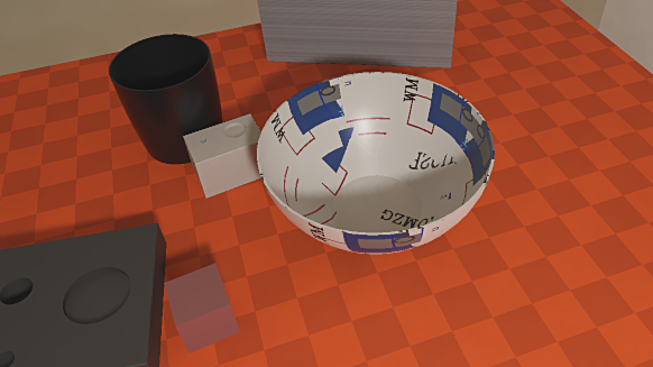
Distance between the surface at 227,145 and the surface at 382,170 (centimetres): 13.5
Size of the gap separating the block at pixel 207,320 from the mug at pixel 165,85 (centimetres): 14.5
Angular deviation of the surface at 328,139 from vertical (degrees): 38
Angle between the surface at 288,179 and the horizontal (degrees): 55
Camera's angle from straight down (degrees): 43
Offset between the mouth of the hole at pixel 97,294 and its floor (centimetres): 0.5
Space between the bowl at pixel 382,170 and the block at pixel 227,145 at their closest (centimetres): 2.4
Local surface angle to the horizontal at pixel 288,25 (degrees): 90
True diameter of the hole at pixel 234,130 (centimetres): 2.0
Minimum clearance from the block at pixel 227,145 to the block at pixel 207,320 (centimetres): 9.9
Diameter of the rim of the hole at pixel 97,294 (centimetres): 4.5
